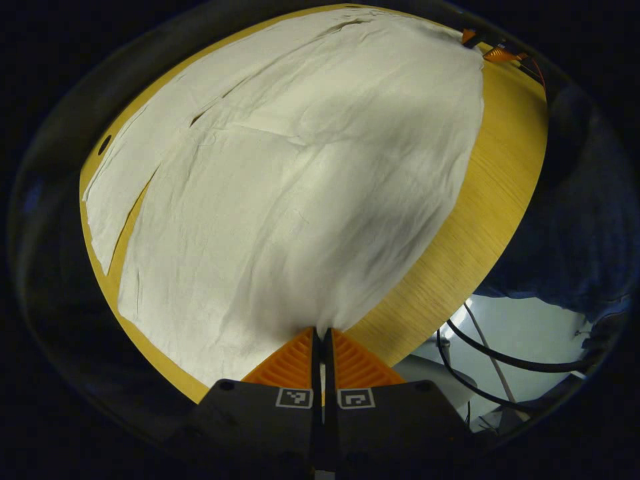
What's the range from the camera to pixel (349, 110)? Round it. 13 centimetres
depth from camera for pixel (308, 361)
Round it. 10 centimetres
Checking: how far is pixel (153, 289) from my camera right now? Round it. 16 centimetres
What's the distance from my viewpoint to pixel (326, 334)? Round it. 13 centimetres
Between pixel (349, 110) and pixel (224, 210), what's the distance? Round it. 13 centimetres
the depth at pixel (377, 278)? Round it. 13 centimetres
